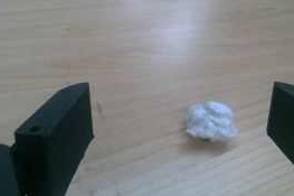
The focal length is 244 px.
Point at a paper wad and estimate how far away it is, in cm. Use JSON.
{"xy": [211, 120], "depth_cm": 18.3}
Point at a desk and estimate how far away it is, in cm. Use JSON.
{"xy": [142, 20], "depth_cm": 30.6}
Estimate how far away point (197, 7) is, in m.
0.35
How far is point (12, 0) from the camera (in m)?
0.29
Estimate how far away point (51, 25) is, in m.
0.27
